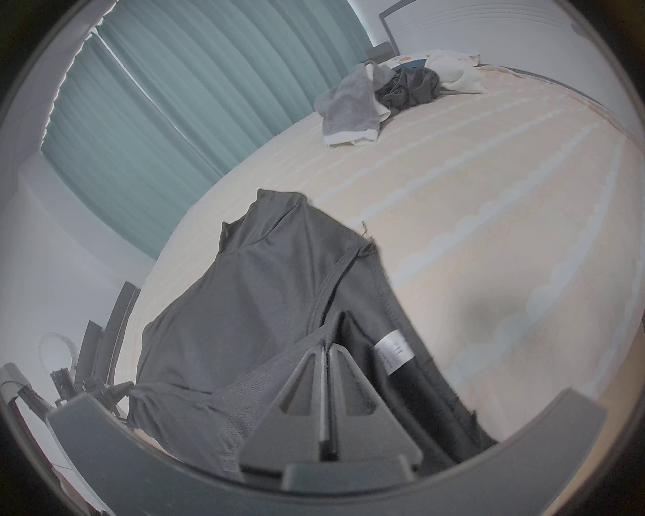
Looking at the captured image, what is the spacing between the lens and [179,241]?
66.2 centimetres

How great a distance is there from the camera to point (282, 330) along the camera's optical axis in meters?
0.137

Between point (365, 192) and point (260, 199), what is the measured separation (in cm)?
21.9

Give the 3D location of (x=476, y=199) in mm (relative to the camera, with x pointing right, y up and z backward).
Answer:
(137, 52, -119)

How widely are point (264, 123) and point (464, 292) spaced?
1.640 meters

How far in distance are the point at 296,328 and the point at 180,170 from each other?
75.04 inches

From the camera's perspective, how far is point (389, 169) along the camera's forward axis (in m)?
0.199

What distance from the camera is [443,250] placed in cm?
11.5

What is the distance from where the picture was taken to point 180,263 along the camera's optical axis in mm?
441

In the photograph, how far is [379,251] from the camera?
143mm

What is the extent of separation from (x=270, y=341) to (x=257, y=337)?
0.018m

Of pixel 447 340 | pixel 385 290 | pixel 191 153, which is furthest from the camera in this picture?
pixel 191 153

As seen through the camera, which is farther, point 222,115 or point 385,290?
point 222,115

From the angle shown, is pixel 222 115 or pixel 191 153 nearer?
pixel 222 115

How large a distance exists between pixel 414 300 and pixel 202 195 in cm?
197.3

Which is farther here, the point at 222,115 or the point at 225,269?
the point at 222,115

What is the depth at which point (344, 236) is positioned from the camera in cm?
16.2

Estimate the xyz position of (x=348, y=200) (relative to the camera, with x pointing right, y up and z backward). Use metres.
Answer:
(0.032, 0.069, -0.202)

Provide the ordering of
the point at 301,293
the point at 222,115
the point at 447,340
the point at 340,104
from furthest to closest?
the point at 222,115 > the point at 340,104 > the point at 301,293 > the point at 447,340

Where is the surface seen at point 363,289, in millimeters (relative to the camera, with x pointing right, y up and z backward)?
(32, -24, -130)

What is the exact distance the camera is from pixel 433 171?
161 millimetres

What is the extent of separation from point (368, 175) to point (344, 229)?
0.329 feet

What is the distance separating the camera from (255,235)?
25.5 centimetres
